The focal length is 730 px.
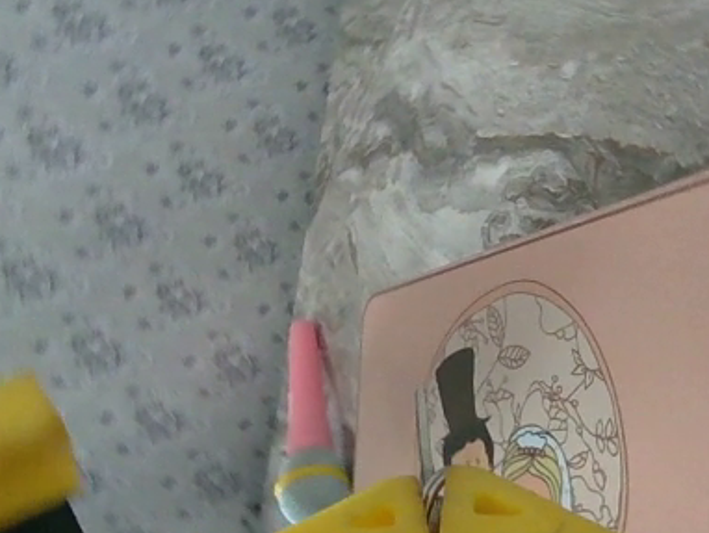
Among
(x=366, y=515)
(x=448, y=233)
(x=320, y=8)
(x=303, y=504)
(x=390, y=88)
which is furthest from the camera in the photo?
(x=320, y=8)

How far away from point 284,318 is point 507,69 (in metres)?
0.39

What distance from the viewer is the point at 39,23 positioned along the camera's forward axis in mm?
644

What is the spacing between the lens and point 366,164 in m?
0.60

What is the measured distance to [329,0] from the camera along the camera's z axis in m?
0.74

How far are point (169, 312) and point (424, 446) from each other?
44.6 centimetres

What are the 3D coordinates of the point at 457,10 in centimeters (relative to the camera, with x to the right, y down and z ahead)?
(7.2, -18.0, 49.8)

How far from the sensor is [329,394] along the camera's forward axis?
23.31 inches

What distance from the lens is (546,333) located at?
0.791ft

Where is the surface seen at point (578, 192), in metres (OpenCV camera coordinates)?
(0.114, -0.038, 0.361)

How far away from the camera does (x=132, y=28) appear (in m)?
0.68

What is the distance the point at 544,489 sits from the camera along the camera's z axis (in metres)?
0.23

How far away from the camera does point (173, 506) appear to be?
0.70 m

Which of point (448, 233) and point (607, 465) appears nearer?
point (607, 465)

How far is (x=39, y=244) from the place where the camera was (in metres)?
0.65

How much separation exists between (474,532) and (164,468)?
671 millimetres

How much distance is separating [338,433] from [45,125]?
14.48 inches

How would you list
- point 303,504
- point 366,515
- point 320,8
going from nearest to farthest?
point 366,515
point 303,504
point 320,8

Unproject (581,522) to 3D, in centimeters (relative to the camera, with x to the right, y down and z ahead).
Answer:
(2.4, 2.7, 7.5)

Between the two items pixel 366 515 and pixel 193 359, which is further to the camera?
pixel 193 359

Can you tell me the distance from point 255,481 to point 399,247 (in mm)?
331

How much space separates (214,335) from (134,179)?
0.16 metres

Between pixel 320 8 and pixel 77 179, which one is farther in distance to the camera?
pixel 320 8
